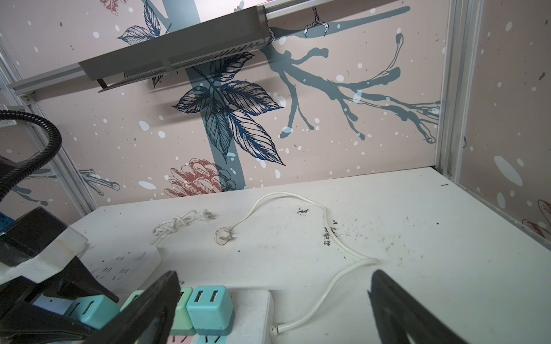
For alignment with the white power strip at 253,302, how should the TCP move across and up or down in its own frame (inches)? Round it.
Left 1 in / down 6 in
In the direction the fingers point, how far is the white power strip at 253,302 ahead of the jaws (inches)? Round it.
3 in
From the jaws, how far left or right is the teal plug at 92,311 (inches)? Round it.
Left 8 in
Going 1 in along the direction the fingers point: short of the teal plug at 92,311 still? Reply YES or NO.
YES
